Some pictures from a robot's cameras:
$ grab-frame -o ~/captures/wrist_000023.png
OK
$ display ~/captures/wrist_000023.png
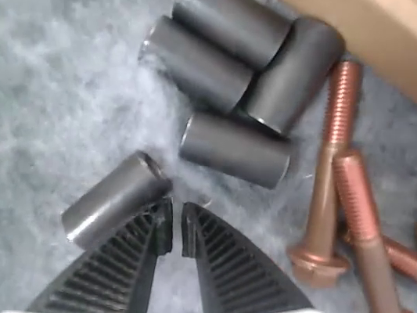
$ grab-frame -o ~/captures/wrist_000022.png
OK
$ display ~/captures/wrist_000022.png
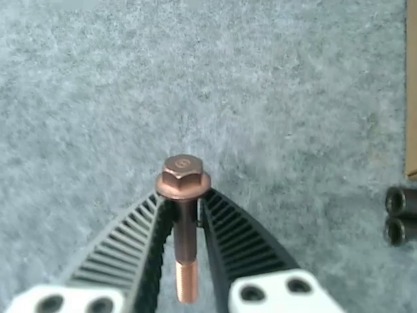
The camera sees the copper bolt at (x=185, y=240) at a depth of 5 in.
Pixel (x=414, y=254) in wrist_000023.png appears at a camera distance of 5 in.
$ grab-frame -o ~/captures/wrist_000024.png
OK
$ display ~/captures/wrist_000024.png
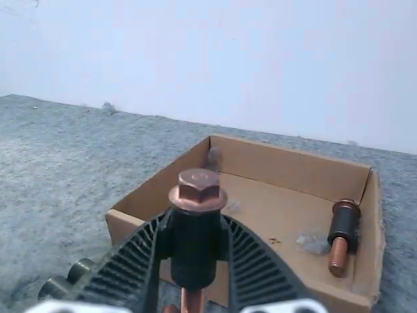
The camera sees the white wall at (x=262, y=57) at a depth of 16 in.
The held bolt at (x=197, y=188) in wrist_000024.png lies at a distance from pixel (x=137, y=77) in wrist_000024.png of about 16 in.
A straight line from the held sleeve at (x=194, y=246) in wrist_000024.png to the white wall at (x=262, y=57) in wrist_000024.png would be 13 in long.
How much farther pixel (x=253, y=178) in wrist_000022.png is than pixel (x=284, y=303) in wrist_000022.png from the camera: 4 in.
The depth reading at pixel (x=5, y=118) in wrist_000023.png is 5 in.
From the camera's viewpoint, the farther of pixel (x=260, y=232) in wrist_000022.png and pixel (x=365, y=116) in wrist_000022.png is pixel (x=365, y=116) in wrist_000022.png.
